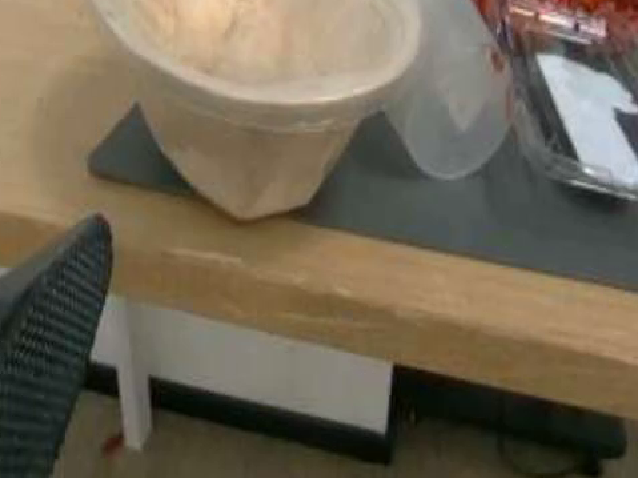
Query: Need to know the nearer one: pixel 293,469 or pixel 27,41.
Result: Pixel 27,41
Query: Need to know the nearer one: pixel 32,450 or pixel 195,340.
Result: Pixel 32,450
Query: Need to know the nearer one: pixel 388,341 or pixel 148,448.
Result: Pixel 388,341
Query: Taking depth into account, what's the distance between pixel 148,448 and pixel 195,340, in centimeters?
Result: 15.6 cm
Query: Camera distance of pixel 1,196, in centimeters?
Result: 27.0 cm
